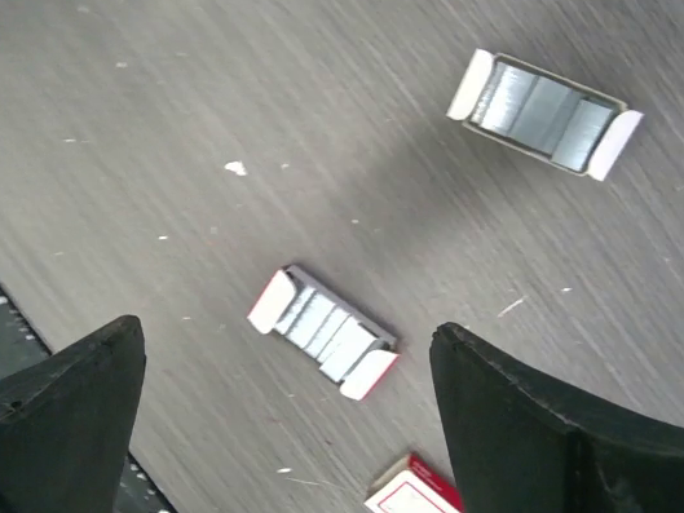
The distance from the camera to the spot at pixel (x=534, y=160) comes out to 0.25 meters.
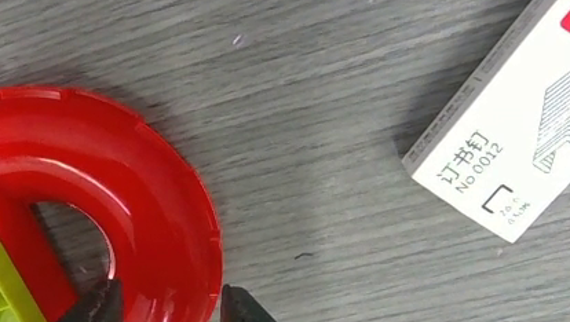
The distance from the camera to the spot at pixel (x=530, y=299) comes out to 0.17 meters.
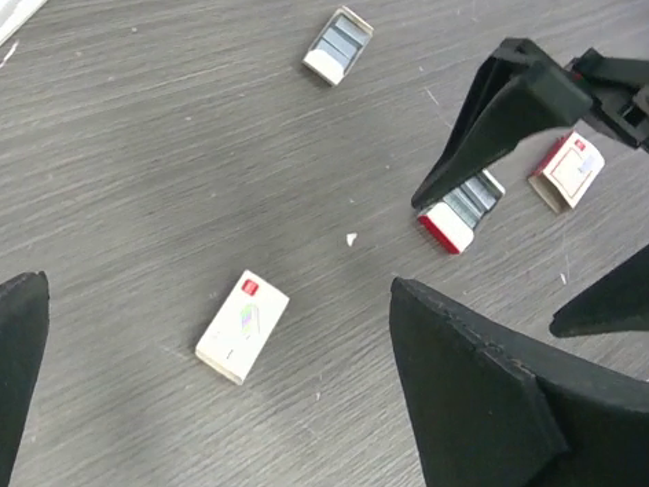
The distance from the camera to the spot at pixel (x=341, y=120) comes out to 0.43 meters.
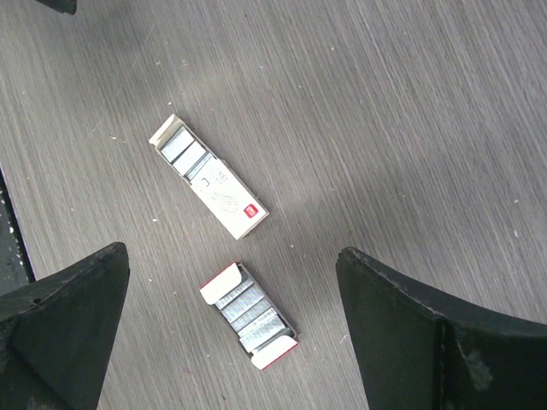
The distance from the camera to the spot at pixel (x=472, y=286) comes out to 0.26 meters.
